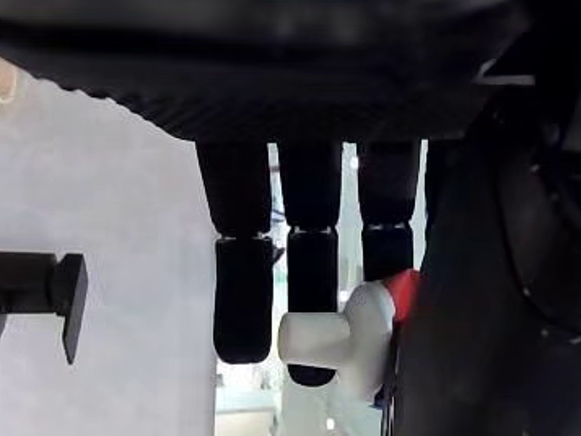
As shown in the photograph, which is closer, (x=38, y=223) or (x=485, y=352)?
(x=485, y=352)

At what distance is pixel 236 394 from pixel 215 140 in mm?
538

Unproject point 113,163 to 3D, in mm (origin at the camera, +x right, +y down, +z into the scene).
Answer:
(-169, -49, 544)

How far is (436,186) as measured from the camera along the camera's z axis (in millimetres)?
127

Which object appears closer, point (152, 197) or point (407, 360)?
point (407, 360)

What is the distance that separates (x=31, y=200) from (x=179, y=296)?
0.523 feet

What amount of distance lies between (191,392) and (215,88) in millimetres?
574

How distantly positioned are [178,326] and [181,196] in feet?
0.468

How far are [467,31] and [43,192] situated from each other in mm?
546

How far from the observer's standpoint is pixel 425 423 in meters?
0.067

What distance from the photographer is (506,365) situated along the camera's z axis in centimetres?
5.4

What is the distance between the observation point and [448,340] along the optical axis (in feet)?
0.199

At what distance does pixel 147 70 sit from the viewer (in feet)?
0.198

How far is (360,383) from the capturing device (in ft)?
0.381

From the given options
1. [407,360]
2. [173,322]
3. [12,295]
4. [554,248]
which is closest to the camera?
[554,248]

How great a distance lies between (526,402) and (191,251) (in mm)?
526

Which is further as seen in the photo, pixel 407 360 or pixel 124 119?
pixel 124 119

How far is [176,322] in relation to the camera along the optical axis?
571 millimetres

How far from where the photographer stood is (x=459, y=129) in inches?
3.27

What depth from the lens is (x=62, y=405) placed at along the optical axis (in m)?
0.562

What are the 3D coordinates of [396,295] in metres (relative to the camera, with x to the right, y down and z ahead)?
(0.027, 0.019, 0.123)

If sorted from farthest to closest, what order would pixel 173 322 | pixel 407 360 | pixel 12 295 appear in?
pixel 173 322
pixel 12 295
pixel 407 360

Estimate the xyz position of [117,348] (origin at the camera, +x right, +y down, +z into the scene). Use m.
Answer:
(-0.184, 0.144, 0.564)
